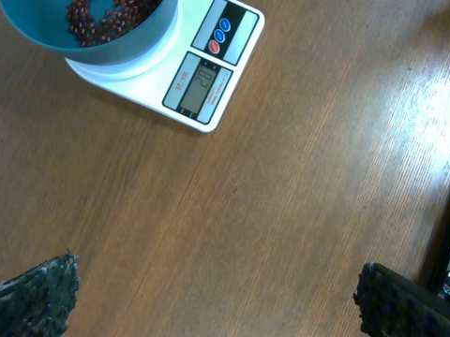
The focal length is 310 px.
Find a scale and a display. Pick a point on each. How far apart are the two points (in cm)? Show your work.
Scale: pixel (179, 80), depth: about 33.0 cm
Display: pixel (204, 78), depth: about 33.1 cm
Offset across the image: about 2.8 cm
Depth offset = 33.1 - 33.0 = 0.1 cm
Straight-line distance = sqrt(offset across the image^2 + depth offset^2) = sqrt(2.8^2 + 0.1^2) = 2.8 cm
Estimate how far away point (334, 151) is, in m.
0.327
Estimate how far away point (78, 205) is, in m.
0.337
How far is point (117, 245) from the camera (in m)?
0.327
